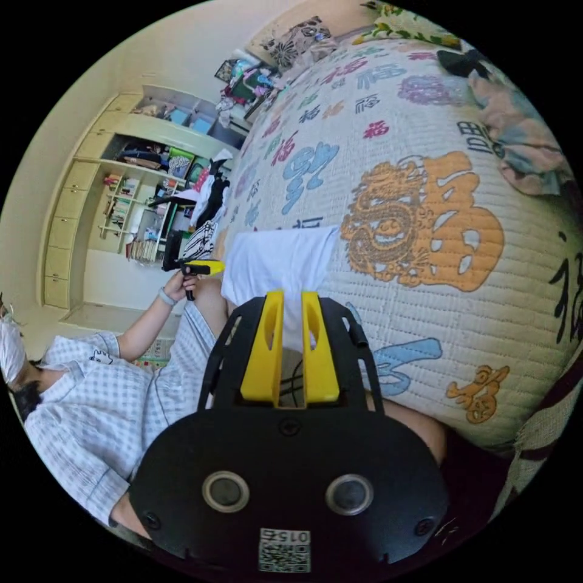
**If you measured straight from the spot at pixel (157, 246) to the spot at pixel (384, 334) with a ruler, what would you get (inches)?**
96.5in.

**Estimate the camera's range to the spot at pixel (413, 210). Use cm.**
12.4cm.

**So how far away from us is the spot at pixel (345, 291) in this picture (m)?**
0.173m.

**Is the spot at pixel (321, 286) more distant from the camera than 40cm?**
No.

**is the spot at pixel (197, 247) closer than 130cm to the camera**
Yes.

